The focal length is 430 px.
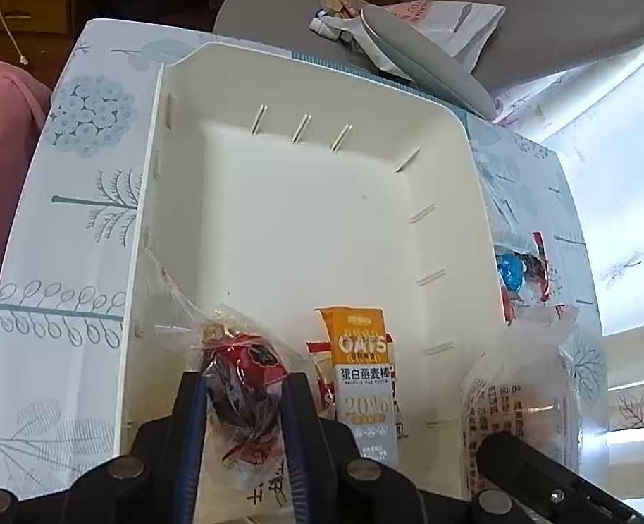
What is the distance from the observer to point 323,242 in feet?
1.160

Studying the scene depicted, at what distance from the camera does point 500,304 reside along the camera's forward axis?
0.293 meters

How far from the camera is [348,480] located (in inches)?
2.93

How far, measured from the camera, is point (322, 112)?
350 millimetres

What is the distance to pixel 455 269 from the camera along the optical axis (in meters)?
0.343

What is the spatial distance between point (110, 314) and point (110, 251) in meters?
0.047

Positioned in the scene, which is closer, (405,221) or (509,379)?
(509,379)

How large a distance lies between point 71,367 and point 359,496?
241 millimetres

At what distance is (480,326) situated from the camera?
12.14 inches

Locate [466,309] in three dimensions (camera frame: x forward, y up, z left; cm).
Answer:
(32.5, -3.6, -11.3)

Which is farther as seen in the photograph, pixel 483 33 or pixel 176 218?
pixel 483 33

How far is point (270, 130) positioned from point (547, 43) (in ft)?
1.624

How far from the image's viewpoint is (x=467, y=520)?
0.230 ft

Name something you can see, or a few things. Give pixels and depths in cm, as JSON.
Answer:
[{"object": "white bin", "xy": [451, 237], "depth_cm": 35.2}]

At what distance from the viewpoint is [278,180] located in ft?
1.173

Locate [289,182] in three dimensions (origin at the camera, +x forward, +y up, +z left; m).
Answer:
(0.362, 0.067, 0.027)

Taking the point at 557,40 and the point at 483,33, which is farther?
the point at 483,33

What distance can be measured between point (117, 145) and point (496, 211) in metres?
0.329
